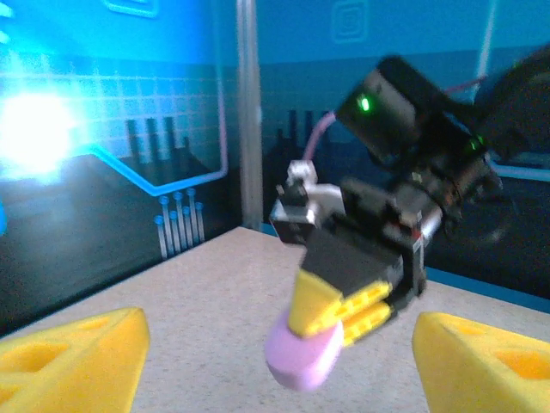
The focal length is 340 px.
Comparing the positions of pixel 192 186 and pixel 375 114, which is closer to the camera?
pixel 375 114

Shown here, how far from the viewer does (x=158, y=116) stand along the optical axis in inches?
26.40

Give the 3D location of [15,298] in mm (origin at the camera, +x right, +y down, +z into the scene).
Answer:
(-412, 146, 524)

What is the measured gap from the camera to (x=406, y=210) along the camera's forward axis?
209 millimetres

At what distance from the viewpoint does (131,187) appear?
2.138ft

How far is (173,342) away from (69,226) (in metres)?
0.278

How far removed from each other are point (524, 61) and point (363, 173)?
0.512 meters

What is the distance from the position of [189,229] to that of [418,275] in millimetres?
634

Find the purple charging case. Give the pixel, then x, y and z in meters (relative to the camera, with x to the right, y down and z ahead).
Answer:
(301, 357), at (0.015, 0.087, 0.191)

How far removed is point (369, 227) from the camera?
0.226 metres

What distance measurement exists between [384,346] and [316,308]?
0.326m

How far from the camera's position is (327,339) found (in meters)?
0.200

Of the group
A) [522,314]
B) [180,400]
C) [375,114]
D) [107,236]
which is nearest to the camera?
[375,114]

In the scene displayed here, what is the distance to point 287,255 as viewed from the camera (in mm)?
731

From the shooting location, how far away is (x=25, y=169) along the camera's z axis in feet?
1.655

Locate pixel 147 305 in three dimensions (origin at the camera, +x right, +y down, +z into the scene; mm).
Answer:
(-216, 169, 564)

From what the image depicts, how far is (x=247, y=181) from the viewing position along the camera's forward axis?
2.927 ft

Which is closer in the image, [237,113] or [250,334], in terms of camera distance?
[250,334]
